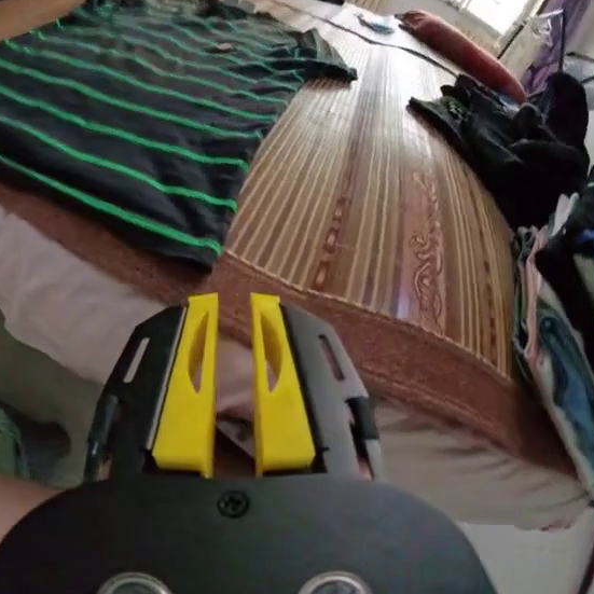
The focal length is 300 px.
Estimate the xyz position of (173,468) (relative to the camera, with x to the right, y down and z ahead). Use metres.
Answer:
(-0.025, 0.039, 0.058)

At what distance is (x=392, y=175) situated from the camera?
0.392m

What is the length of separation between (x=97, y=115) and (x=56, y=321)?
0.889 feet

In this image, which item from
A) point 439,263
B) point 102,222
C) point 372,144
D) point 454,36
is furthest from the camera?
point 454,36

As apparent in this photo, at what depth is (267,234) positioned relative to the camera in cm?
29.7

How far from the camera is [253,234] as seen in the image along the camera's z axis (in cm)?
29.1

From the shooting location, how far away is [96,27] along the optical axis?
1.280 ft

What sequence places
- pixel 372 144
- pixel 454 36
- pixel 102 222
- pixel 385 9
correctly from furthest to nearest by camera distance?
1. pixel 385 9
2. pixel 454 36
3. pixel 372 144
4. pixel 102 222

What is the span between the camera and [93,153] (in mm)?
260

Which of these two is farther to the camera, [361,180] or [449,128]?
[449,128]

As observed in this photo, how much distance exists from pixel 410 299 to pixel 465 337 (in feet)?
0.238

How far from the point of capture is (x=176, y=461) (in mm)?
58

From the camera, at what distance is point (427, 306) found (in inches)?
11.39

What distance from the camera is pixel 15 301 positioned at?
231 millimetres

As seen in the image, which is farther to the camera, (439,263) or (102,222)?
(439,263)

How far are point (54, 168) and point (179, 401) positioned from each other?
1.049 ft

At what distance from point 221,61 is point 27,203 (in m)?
0.435

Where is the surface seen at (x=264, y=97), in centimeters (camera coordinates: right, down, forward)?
(-4.0, -31.6, 41.8)

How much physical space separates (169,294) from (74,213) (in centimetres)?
13.3

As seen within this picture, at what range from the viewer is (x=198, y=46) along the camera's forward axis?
1.474ft

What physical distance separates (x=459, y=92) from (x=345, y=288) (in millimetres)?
710

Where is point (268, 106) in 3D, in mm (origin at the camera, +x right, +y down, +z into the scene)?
(-33, -291, 409)
